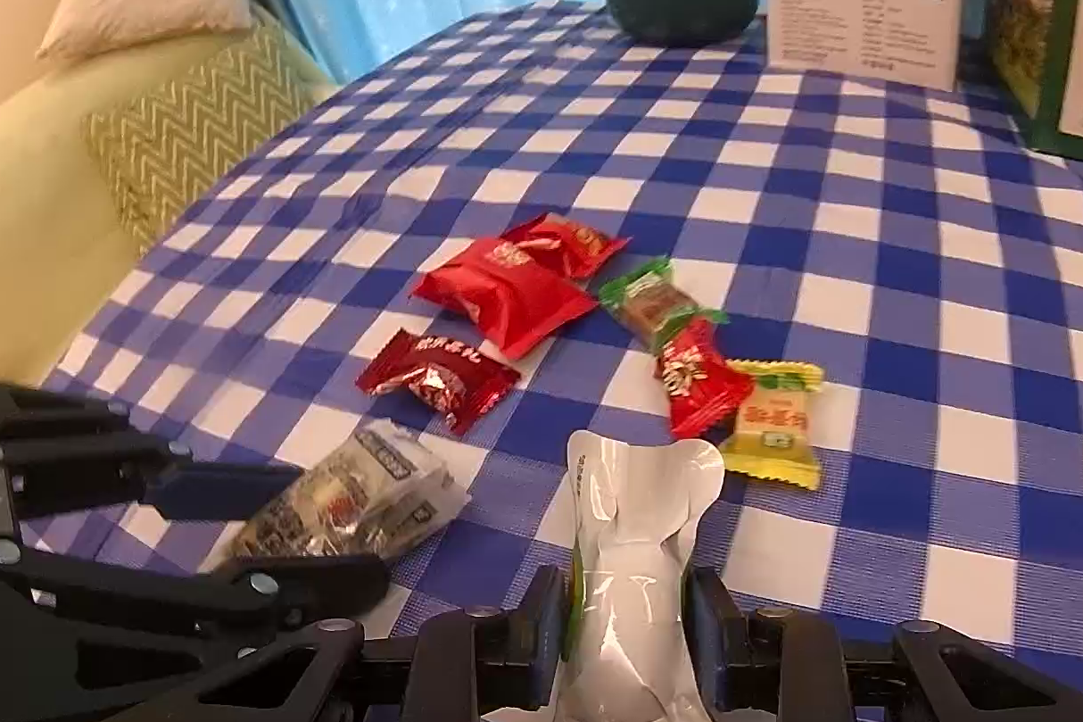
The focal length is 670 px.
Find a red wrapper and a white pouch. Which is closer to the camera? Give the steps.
Red wrapper: pixel (516, 302), depth ≈ 23.8 cm
White pouch: pixel (629, 701), depth ≈ 11.4 cm
Comparison: 11.4 < 23.8
Answer: white pouch
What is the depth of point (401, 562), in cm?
19.2
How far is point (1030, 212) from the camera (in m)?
0.269
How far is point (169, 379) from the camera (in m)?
0.265
